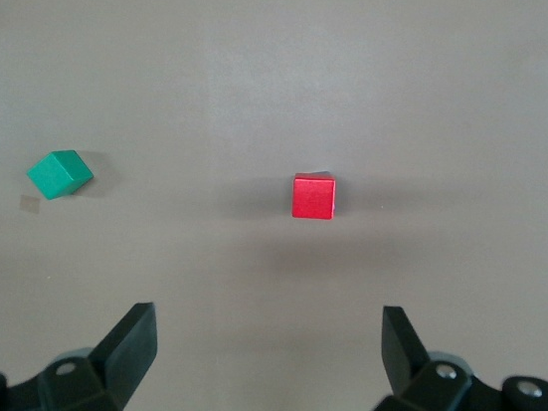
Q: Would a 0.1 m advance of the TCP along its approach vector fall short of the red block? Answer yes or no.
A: Yes.
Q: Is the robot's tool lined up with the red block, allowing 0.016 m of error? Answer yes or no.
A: No.
